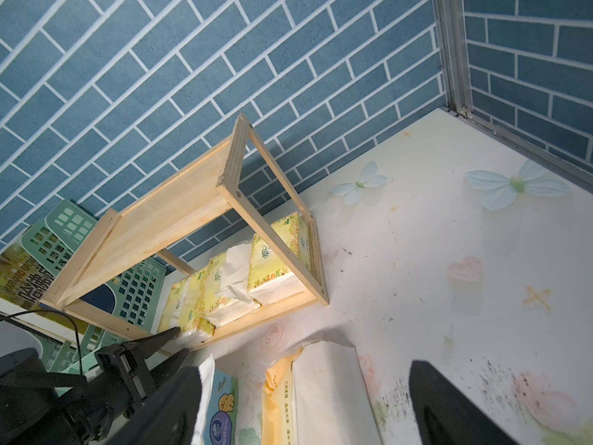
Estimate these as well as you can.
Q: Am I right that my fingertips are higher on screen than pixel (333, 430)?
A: Yep
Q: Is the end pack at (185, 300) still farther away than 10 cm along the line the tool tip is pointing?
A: Yep
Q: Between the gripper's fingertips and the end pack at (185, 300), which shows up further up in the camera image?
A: The end pack at (185, 300)
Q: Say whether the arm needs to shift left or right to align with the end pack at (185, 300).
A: Left
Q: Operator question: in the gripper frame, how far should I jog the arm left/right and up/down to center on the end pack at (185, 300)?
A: 20.6 cm to the left; 21.8 cm down
